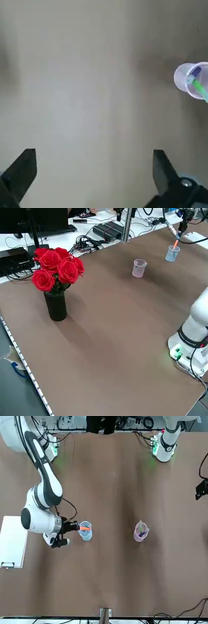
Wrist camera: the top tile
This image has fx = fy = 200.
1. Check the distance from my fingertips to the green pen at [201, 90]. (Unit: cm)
around 40.2 centimeters
